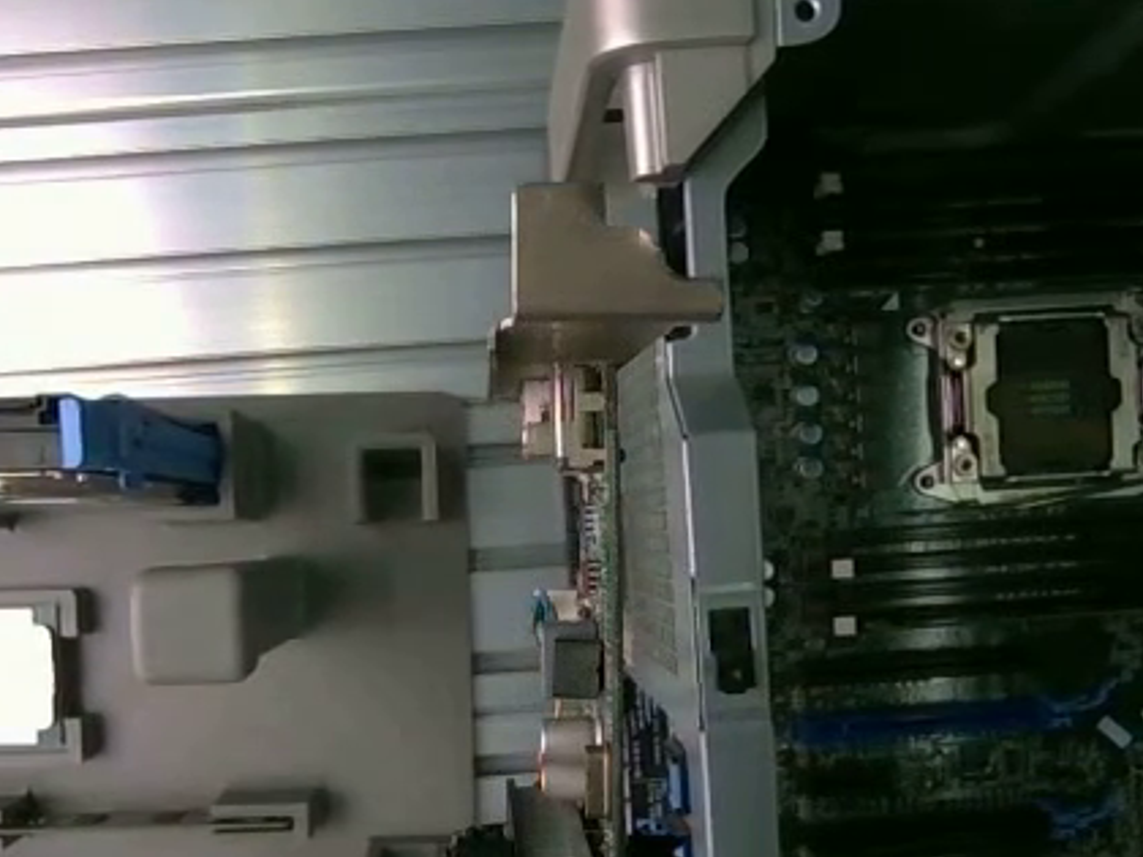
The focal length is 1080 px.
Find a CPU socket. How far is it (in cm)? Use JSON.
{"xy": [1049, 376], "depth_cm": 39.0}
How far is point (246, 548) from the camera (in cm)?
40.7
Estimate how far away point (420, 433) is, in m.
0.365
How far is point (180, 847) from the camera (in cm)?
40.8
